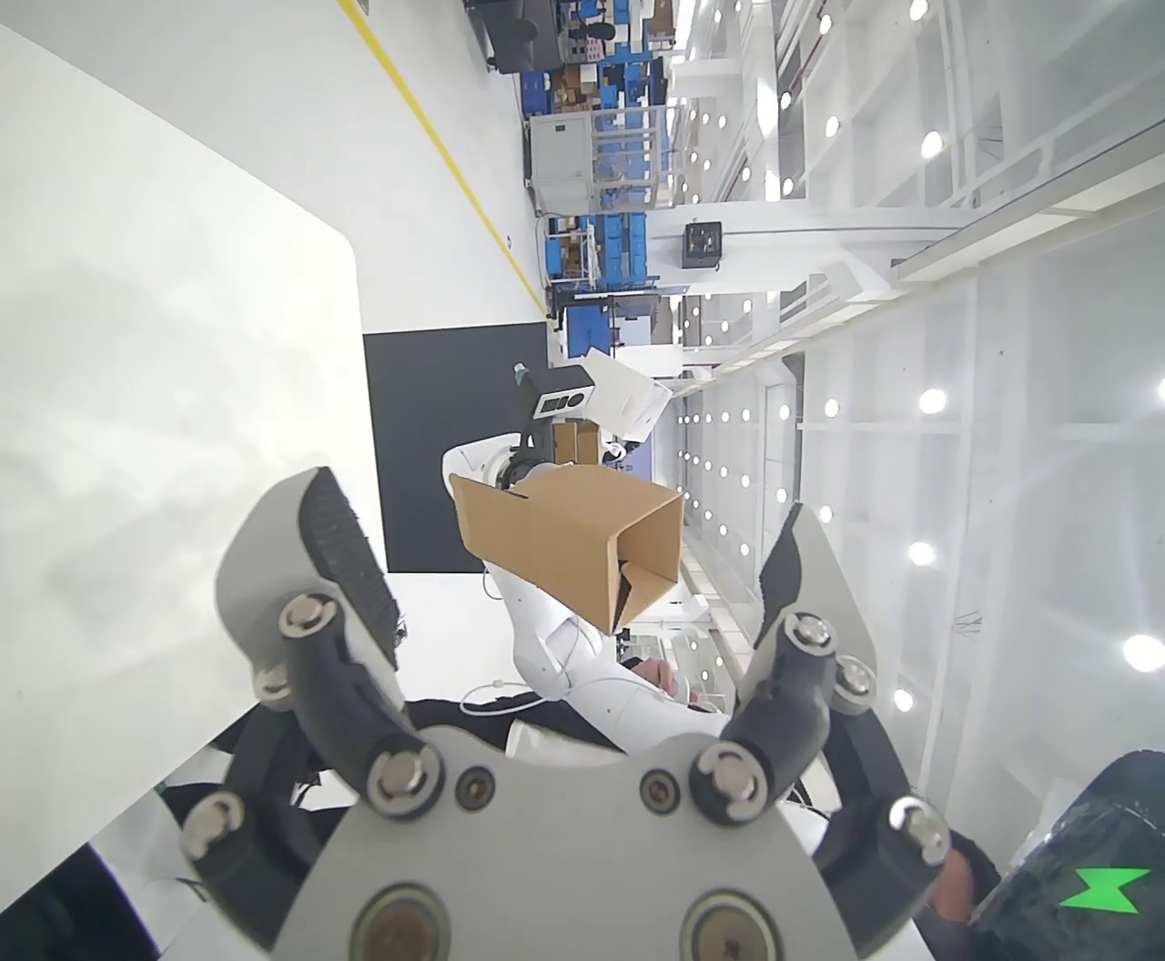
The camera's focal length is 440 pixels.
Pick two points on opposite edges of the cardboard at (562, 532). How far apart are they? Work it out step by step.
Real size ≈ 10.4 cm
Opposite edges: (532, 583), (602, 467)
Apparent size = √((602 - 532)² + (583 - 467)²) = 135 px
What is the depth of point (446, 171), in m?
2.742
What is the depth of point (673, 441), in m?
7.390
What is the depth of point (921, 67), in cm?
346.7
